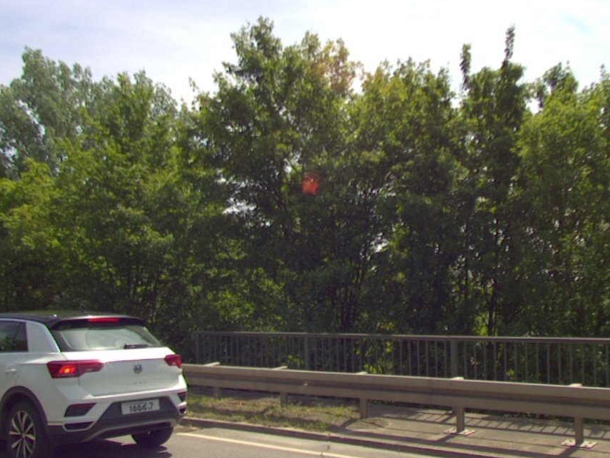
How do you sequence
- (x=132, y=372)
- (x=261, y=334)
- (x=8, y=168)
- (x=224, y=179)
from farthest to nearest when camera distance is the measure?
(x=8, y=168), (x=224, y=179), (x=261, y=334), (x=132, y=372)

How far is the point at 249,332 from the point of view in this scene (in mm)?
14828

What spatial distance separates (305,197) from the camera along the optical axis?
1416 cm

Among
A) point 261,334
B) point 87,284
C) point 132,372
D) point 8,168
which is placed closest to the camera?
point 132,372

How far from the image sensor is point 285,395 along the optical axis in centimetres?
657

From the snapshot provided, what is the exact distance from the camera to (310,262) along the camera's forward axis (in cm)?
1425

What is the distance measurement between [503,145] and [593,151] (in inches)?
67.0

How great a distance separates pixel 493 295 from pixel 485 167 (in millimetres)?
2400

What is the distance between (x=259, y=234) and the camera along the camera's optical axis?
1497 cm

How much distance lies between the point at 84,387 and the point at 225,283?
10809 millimetres

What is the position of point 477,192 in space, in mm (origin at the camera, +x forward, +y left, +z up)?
(11874, -2783, 562)

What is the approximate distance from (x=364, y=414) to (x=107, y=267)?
37.1ft

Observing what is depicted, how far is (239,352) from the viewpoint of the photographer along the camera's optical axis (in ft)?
20.7

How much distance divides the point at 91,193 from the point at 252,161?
6116 mm

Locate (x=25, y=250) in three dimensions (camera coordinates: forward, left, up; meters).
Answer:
(18.49, 7.36, -0.54)

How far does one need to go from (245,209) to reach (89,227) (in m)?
4.48

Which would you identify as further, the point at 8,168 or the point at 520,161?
the point at 8,168

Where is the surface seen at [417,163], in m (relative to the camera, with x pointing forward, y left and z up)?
(12.04, -1.83, 1.03)

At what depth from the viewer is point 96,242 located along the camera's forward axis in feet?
68.5

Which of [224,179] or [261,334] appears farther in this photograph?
[224,179]

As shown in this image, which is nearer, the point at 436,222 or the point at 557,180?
the point at 557,180

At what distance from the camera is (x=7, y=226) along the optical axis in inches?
822

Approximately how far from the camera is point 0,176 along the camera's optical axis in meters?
24.2
